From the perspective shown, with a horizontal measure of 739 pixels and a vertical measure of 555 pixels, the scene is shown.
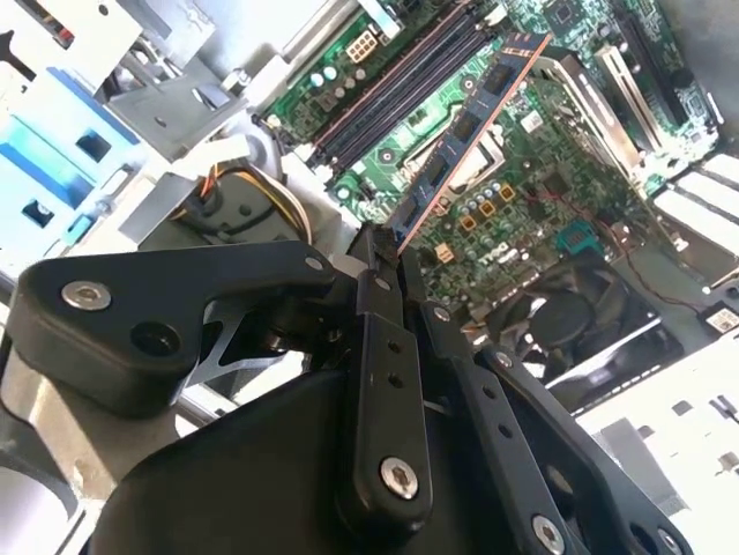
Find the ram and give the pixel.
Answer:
[465, 137]

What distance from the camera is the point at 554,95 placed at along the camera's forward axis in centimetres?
27.8

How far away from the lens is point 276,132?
32.7 cm

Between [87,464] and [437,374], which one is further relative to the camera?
[437,374]

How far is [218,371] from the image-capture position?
0.10 m

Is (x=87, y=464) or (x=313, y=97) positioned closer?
(x=87, y=464)

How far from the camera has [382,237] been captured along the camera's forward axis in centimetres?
14.9

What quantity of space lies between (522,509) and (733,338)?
0.781ft

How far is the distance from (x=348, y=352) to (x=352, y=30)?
0.27 meters

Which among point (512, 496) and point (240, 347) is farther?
point (240, 347)

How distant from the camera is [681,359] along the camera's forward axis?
0.797 feet

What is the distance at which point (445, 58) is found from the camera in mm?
304

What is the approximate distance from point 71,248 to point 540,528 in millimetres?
227

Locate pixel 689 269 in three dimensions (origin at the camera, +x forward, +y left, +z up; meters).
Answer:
(0.290, -0.206, 0.004)

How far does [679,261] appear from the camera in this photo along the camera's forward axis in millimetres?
300

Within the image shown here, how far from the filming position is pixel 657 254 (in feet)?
1.04

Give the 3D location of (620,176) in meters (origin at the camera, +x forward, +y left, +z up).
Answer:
(0.284, -0.158, 0.063)

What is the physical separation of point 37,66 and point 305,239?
0.676ft
